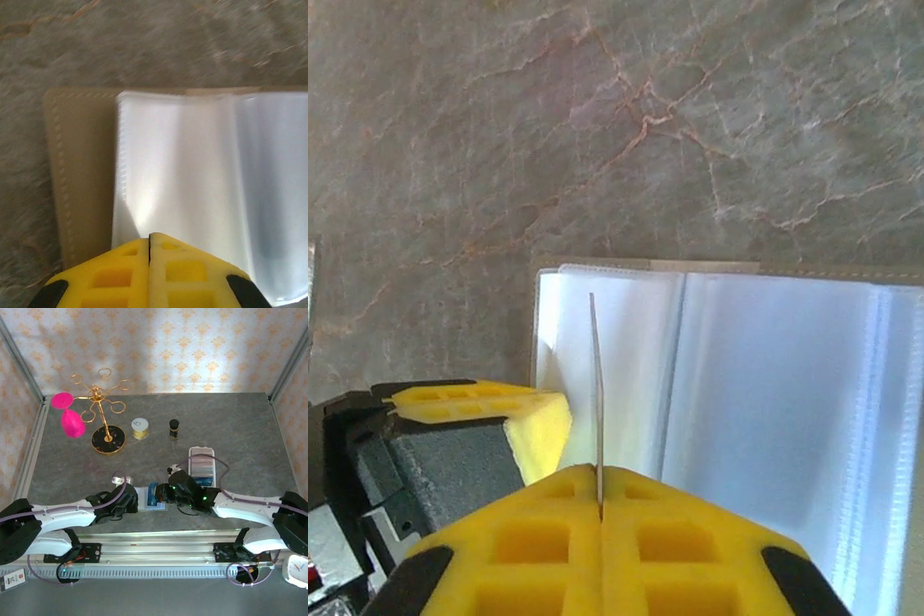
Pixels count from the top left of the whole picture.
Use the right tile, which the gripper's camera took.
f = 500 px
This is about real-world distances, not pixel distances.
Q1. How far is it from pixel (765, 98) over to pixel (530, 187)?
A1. around 11.9 cm

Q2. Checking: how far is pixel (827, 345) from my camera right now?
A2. around 14.1 cm

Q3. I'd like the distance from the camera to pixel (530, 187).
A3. around 24.3 cm

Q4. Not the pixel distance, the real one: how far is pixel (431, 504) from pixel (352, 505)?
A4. around 2.2 cm

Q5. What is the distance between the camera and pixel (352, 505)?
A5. around 14.2 cm

